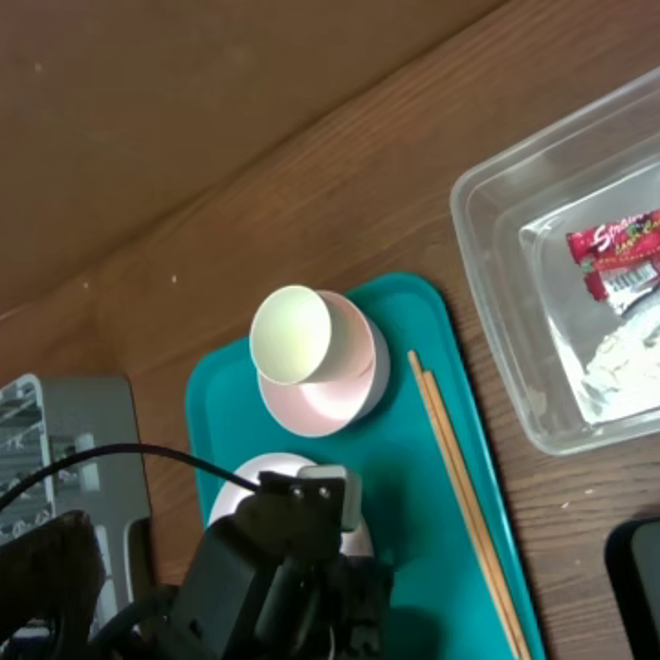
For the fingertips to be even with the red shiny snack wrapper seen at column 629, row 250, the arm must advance 29.5 centimetres.
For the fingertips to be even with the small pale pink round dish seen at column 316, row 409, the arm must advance 34.7 centimetres.
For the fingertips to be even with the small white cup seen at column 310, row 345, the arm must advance 33.1 centimetres.
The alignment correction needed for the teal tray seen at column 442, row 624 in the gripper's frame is 4.5 centimetres right and 32.8 centimetres down.
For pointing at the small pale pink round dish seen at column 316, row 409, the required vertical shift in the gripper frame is down.
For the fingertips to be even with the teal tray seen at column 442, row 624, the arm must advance 25.0 centimetres.
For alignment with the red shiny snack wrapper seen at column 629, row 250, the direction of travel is right.
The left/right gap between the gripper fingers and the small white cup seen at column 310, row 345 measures 5.6 centimetres left.
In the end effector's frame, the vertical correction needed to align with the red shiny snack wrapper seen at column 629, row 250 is 4.2 centimetres down.
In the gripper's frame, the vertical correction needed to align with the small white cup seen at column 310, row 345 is 12.8 centimetres down.
